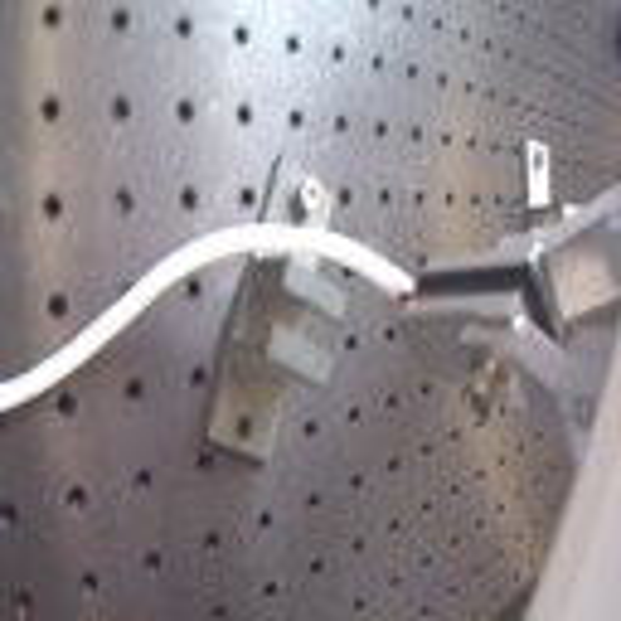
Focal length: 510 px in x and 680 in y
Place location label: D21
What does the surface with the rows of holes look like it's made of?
Metal

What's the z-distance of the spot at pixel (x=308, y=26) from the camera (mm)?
205

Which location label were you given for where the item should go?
The item should go to location D21.

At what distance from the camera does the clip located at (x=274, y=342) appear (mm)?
166

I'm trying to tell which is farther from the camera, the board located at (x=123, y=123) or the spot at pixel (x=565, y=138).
spot at pixel (x=565, y=138)

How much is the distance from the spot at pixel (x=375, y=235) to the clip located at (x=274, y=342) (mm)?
84

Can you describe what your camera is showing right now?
A gripper on the right is holding the end of a white cable that curves over a grey bracket on a metal surface covered in rows of holes.

